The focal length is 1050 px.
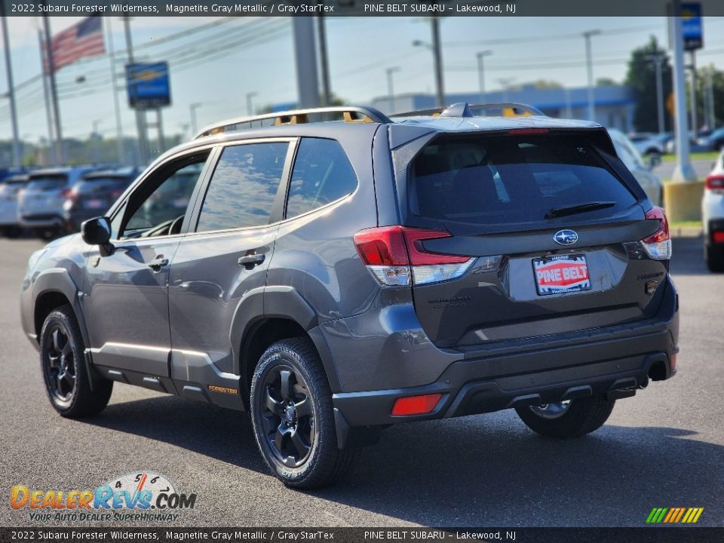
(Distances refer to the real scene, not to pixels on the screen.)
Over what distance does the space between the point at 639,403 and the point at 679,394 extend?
34 centimetres

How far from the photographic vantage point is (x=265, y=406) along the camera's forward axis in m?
5.28

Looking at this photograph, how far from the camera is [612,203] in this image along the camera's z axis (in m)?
5.04

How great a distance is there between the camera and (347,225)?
4766 mm

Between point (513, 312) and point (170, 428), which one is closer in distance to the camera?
point (513, 312)

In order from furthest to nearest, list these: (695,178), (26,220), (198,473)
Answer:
(26,220) → (695,178) → (198,473)

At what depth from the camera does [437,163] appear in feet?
15.7

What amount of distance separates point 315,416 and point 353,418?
246 mm

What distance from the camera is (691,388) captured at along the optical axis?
276 inches

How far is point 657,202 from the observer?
1444 cm

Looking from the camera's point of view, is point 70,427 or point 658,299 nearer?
point 658,299

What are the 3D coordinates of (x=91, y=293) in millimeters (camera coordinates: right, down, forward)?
(-1704, 140, 6633)

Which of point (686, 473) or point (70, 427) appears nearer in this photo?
point (686, 473)

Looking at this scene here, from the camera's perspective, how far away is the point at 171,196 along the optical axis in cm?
2155

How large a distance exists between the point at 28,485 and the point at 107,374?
51.5 inches

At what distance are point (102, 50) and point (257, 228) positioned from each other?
40.4 meters

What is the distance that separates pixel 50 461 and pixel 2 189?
25.0 meters

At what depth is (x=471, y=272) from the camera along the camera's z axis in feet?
15.0

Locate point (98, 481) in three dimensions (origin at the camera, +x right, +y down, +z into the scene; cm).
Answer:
(-137, 109, 545)

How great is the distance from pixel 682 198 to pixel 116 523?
605 inches

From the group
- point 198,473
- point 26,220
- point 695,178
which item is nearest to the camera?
point 198,473

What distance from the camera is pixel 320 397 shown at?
484 cm

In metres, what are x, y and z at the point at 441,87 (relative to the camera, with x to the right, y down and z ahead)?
(3.16, -7.30, 41.84)
